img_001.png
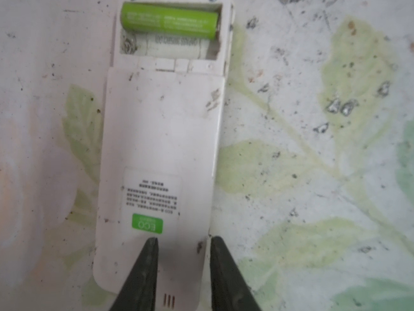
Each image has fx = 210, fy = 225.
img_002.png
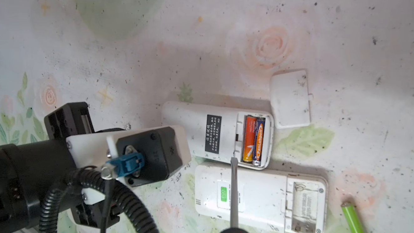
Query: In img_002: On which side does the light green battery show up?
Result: right
